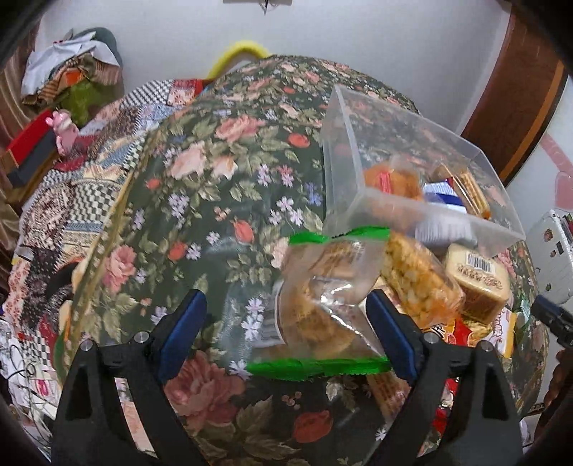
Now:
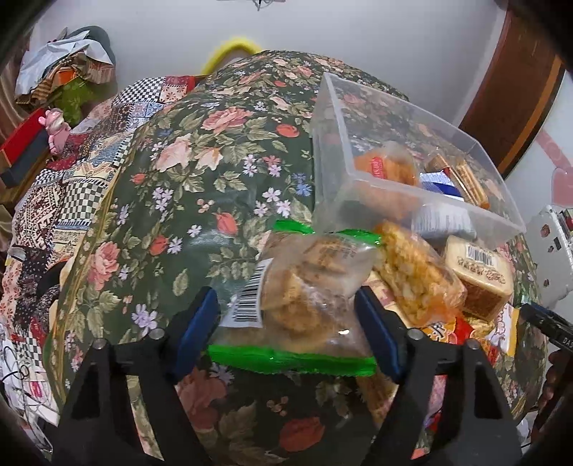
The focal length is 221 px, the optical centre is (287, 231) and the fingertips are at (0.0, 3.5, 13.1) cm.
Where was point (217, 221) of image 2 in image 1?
[234, 229]
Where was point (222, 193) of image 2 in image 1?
[239, 201]
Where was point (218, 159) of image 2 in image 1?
[233, 168]
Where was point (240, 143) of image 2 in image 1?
[254, 153]
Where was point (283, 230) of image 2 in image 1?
[298, 242]
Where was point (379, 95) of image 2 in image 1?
[385, 103]
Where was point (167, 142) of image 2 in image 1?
[180, 149]
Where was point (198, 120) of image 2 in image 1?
[211, 127]
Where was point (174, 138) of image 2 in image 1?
[188, 145]
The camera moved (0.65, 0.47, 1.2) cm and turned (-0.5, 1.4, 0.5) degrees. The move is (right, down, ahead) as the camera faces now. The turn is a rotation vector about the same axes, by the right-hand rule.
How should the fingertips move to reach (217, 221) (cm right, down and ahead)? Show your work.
Same point in image 1: (234, 229)
Lens distortion: too large to triangulate
Depth ≈ 16.4 cm
Right of the camera ≈ -5.4 cm
Down from the camera ≈ -0.8 cm
From the fingertips = (right, down, depth) − fingertips = (-5.4, -0.8, 16.4) − (0.0, 3.5, 13.1) = (-5.4, -4.3, 3.3) cm
If I closed now, would that point be between the fingertips? no
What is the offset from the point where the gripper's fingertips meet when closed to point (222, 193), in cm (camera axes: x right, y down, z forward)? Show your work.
Same point in image 1: (239, 201)
Lens distortion: too large to triangulate
Depth ≈ 17.8 cm
Right of the camera ≈ -5.4 cm
Down from the camera ≈ -3.3 cm
From the fingertips = (right, down, depth) − fingertips = (-5.4, -3.3, 17.8) − (0.0, 3.5, 13.1) = (-5.4, -6.8, 4.7) cm
If I closed now, would that point be between the fingertips? no
